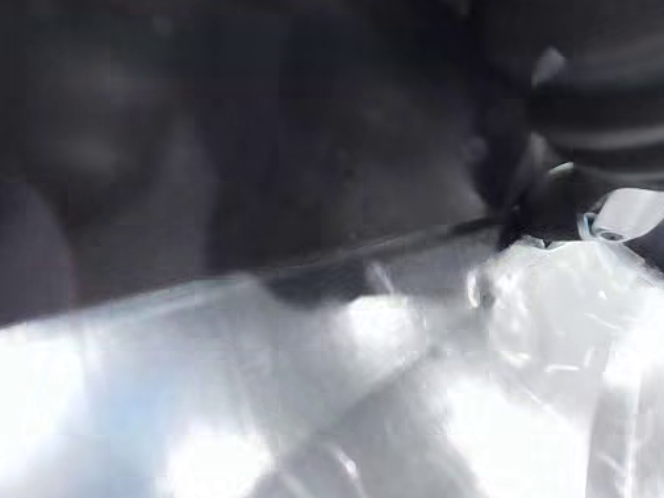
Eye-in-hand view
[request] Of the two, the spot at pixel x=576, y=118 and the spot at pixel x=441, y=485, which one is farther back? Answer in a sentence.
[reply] The more distant is the spot at pixel x=441, y=485.
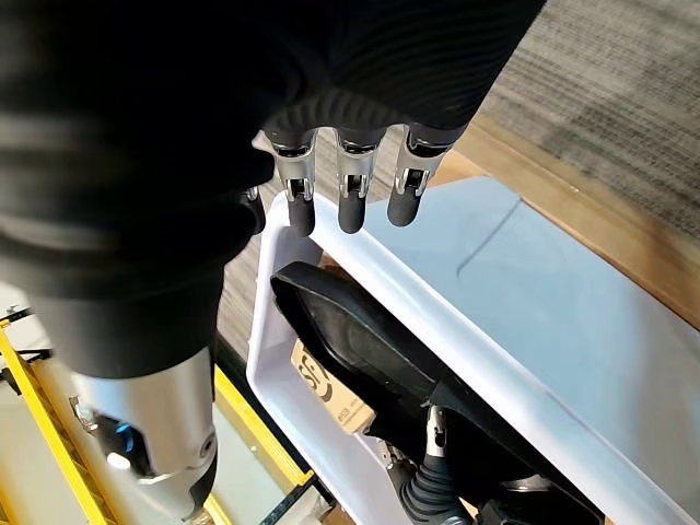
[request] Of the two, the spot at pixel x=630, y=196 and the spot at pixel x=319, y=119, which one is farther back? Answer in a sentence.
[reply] The more distant is the spot at pixel x=630, y=196.
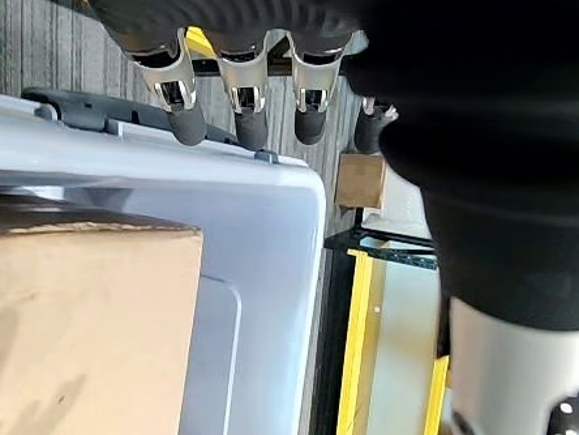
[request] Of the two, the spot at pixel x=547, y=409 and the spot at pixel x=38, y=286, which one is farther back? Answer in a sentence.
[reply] The more distant is the spot at pixel x=38, y=286.
